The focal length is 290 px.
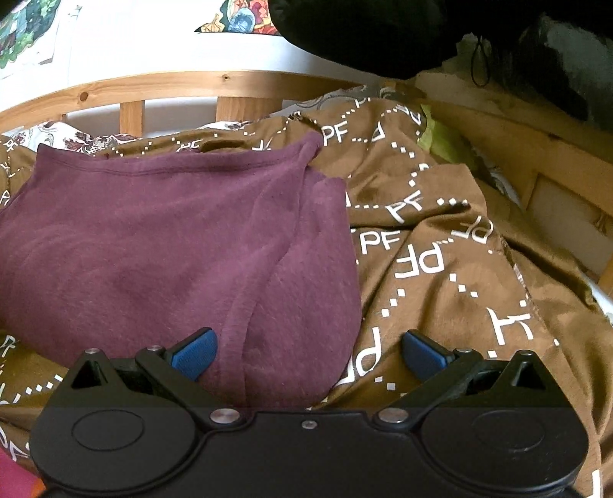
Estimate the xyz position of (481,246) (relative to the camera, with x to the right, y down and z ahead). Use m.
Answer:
(0.123, -0.012, 0.180)

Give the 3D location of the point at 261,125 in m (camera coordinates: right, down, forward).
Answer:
(-0.065, -0.184, 0.344)

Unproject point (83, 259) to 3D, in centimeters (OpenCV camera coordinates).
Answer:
(-16.4, -0.3, 16.0)

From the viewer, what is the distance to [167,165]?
0.910 feet

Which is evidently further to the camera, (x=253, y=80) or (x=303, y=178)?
(x=253, y=80)

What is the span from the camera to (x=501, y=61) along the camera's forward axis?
0.733 ft

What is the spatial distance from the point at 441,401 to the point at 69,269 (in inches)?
8.86

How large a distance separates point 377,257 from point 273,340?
3.53 inches

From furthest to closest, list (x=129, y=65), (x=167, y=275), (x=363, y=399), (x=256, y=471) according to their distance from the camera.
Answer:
1. (x=129, y=65)
2. (x=167, y=275)
3. (x=363, y=399)
4. (x=256, y=471)

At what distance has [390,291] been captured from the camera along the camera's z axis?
157 mm

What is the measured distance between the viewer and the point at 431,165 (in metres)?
0.24

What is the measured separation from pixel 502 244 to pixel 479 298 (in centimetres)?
8.1

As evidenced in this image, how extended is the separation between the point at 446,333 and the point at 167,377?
0.13 m

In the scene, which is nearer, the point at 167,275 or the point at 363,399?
the point at 363,399

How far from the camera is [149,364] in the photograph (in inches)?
2.96

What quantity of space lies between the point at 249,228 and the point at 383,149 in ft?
0.47

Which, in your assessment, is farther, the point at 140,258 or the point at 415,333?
the point at 140,258

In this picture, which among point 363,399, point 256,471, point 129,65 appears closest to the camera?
point 256,471

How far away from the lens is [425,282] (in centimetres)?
15.7

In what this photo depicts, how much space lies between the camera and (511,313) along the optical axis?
5.17 inches

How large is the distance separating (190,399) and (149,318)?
0.377 feet

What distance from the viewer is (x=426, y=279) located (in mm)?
158

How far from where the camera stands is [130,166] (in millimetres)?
280
